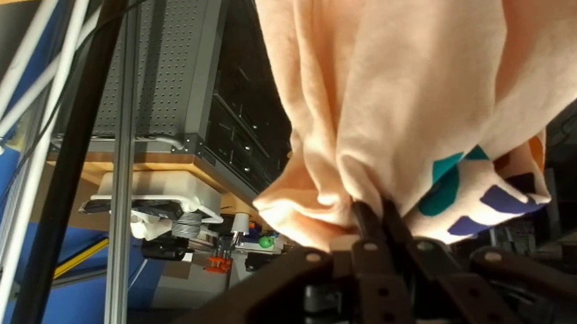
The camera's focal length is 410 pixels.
The distance between the lens and the point at (456, 111) is 0.16 m.
The distance between the lens and the point at (149, 42) is 1.40 m.
The distance between the lens and the point at (215, 96) is 1.33 m.
The distance between the lens and the point at (218, 177) is 1.32 m.
